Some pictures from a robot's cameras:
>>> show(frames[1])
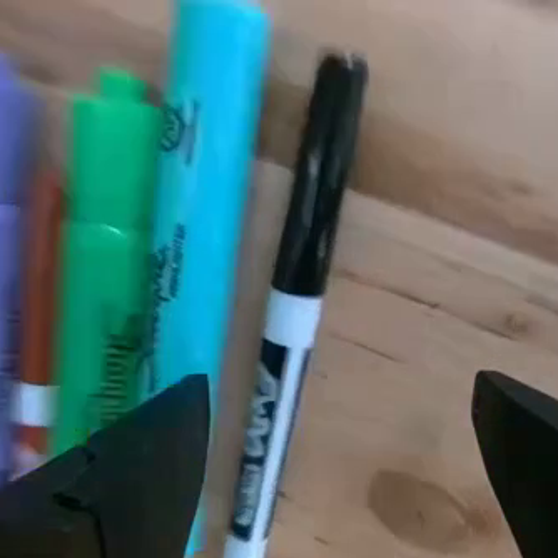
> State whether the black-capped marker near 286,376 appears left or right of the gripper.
left
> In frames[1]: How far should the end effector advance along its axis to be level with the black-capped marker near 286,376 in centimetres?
approx. 0.8 centimetres
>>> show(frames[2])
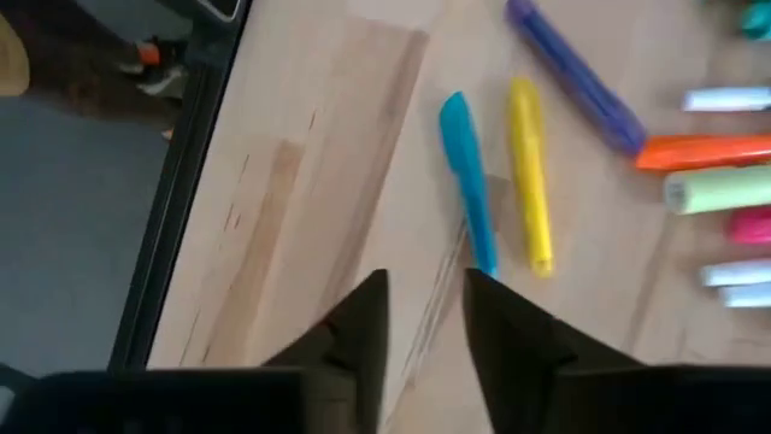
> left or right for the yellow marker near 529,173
right
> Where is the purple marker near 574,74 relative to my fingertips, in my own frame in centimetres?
right: 7.1 centimetres, then up: 5.5 centimetres, then forward: 8.9 centimetres
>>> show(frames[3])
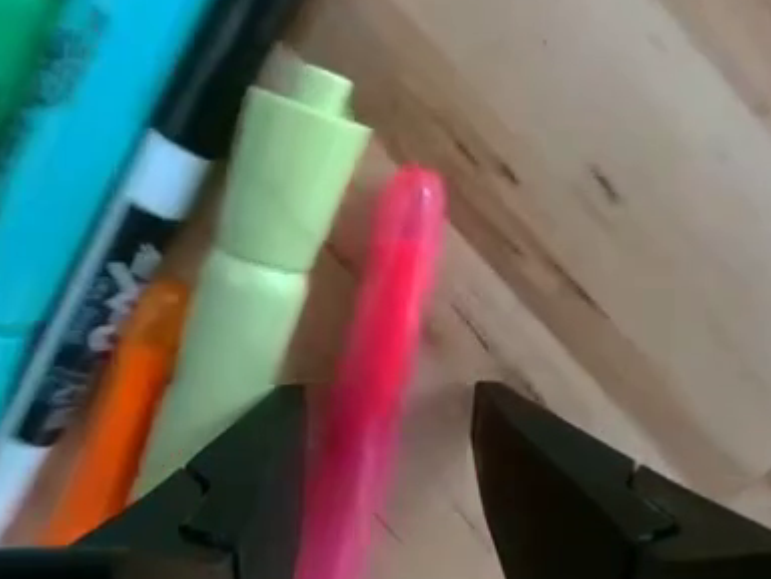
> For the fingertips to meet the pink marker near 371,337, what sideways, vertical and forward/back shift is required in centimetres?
left: 0.4 centimetres, then up: 1.2 centimetres, then forward: 0.3 centimetres
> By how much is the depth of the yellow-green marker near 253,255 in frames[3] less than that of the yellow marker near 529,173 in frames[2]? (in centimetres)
7.9 centimetres
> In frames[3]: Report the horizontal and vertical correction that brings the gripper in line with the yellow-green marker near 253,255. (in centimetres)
left: 2.2 centimetres, then up: 2.7 centimetres
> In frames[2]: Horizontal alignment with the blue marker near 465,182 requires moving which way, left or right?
right
